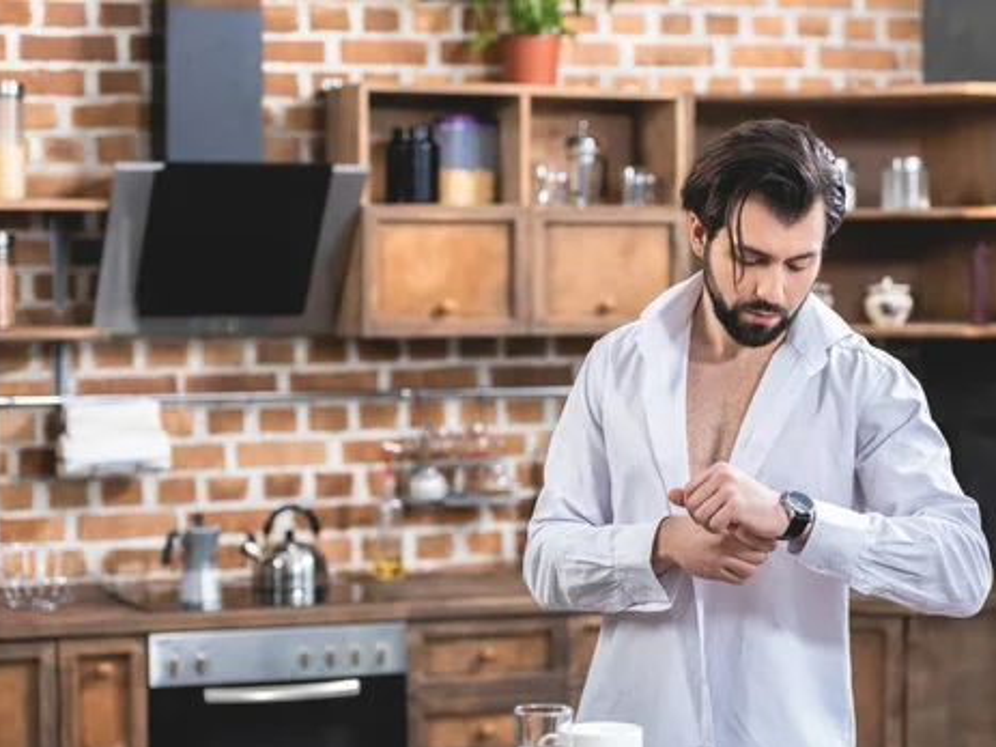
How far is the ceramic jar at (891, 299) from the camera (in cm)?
550.4
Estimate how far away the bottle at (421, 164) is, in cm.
520.7
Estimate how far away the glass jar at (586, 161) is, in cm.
539.1
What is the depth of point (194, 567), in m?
4.887
